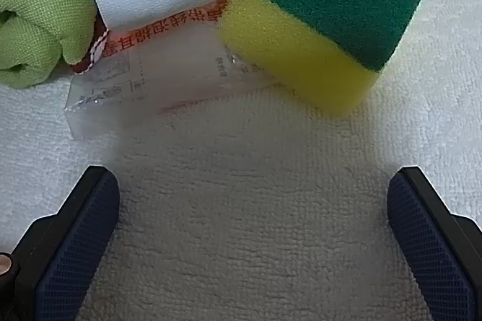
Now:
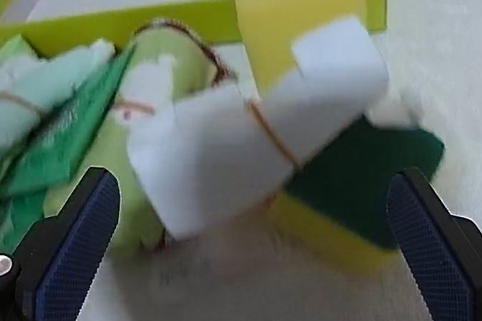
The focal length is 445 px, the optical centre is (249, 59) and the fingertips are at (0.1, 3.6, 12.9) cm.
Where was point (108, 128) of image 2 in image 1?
out of view
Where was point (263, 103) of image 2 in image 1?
out of view
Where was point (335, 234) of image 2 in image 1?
[304, 43]
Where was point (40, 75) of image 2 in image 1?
out of view
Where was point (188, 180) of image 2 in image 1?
out of view
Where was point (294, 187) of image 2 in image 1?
out of view
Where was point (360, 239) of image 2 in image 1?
[335, 48]
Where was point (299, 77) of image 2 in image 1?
out of view
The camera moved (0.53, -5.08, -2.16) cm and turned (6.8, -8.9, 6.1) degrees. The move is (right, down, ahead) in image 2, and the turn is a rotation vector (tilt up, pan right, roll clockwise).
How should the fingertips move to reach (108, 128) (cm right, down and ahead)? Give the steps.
Match in image 1: out of view, so can't triangulate
Depth ≈ 17.1 cm
Right of the camera ≈ -5.7 cm
Down from the camera ≈ 2.8 cm
From the fingertips = (right, down, depth) - fingertips = (-5.7, 2.8, 17.1) - (0.1, 3.6, 12.9) = (-5.8, -0.8, 4.2) cm
Between the fingers? no
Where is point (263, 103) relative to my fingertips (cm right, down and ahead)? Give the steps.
Match in image 1: out of view, so can't triangulate
Depth ≈ 13.7 cm
Right of the camera = (x - centre x) × depth / focal length = (263 - 249) × 13.7 / 445 = 0.4 cm
Down from the camera = (y - centre y) × depth / focal length = (103 - 59) × 13.7 / 445 = 1.4 cm
From the fingertips = (right, down, depth) - fingertips = (0.4, 1.4, 13.7) - (0.1, 3.6, 12.9) = (0.3, -2.2, 0.8) cm
Between the fingers? no
